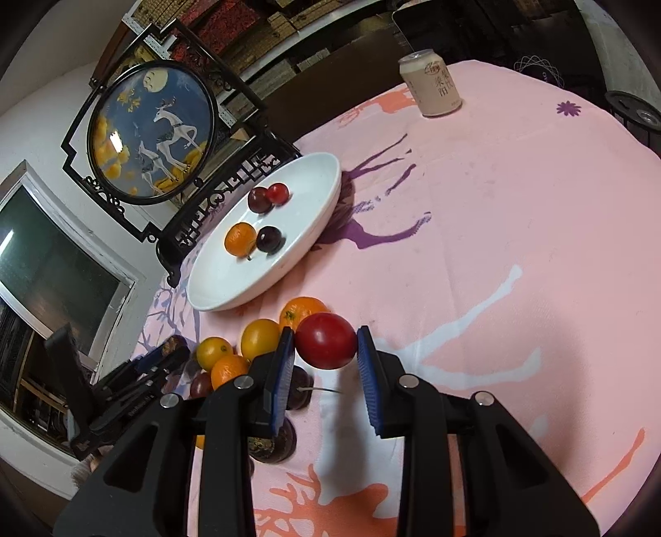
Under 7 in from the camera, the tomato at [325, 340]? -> yes
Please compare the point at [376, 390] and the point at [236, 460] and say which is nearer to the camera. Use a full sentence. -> Measured from the camera, the closer of the point at [376, 390] and the point at [236, 460] is the point at [236, 460].
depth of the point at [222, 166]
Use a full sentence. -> In this image, the depth of the point at [222, 166] is roughly 17.7 in.
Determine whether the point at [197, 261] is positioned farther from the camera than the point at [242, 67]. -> no
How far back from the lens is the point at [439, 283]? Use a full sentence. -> The distance between the lens and the point at [439, 283] is 5.9 in.
